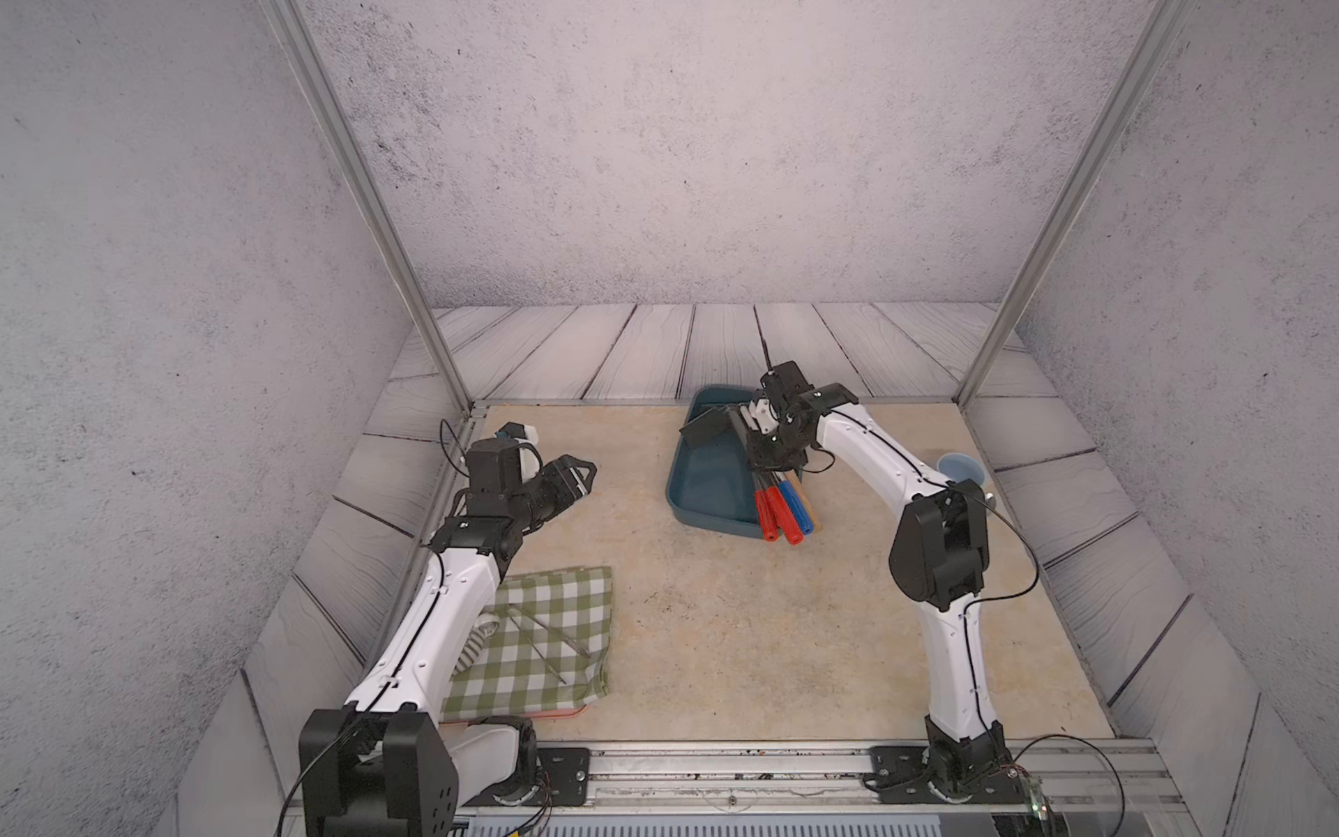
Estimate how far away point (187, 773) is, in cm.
57.9
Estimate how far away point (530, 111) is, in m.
0.814
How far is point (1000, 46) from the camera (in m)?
0.754
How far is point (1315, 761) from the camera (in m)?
0.577
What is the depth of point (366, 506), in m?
0.881
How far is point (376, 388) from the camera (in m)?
0.942
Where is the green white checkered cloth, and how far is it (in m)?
(548, 654), 0.859 m
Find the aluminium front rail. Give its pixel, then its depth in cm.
(1076, 773), 76.5 cm
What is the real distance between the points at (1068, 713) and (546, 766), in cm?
78.6
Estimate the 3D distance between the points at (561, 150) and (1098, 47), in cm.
80.4
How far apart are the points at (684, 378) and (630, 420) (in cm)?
15.9
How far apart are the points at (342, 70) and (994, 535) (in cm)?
132.8
